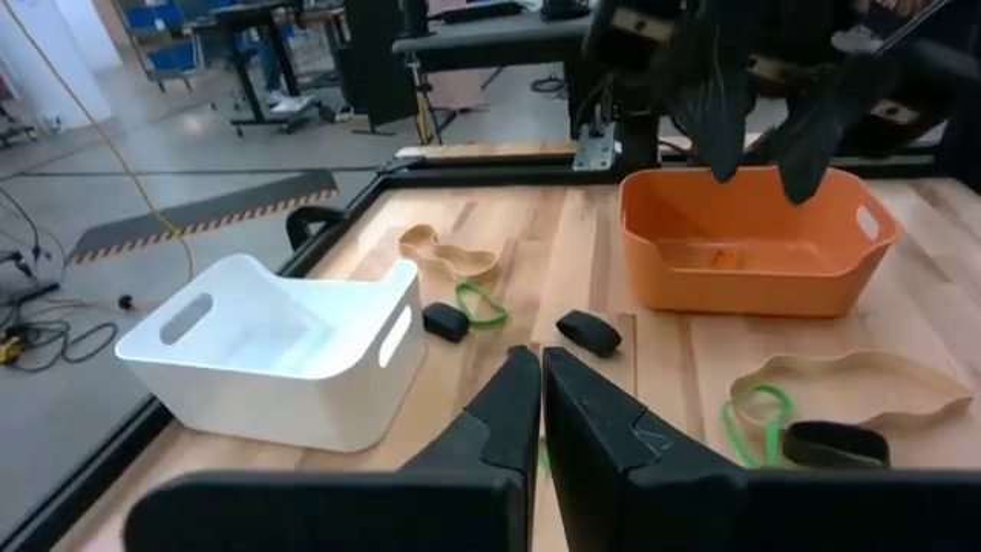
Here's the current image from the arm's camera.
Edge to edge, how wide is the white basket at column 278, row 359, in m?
0.214
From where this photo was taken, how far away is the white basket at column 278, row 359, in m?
0.434
